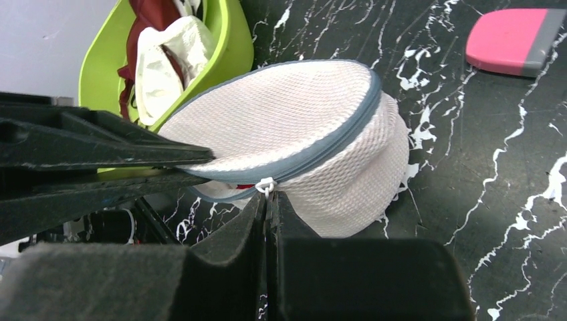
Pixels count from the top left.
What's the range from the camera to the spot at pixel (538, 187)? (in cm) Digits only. 20.7
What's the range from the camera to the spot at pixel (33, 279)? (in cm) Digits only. 3.1
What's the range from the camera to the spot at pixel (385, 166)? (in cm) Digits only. 18.7
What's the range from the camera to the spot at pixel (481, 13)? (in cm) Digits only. 24.3
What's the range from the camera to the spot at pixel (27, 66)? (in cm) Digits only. 54.2
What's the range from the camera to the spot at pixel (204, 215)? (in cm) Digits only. 40.4
